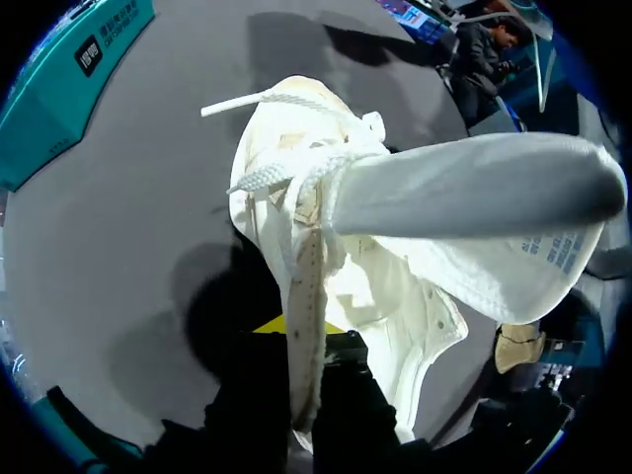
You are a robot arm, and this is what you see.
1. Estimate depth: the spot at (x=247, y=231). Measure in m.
0.155 meters or so.
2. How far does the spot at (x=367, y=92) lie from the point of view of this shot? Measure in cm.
The spot at (x=367, y=92) sits about 21.3 centimeters away.
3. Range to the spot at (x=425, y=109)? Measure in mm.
I'd estimate 240 millimeters.
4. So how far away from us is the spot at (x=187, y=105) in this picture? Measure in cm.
15.8 centimeters.
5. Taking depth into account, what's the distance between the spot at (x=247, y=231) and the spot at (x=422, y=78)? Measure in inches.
They're about 15.5 inches apart.
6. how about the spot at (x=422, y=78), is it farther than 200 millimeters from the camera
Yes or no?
yes
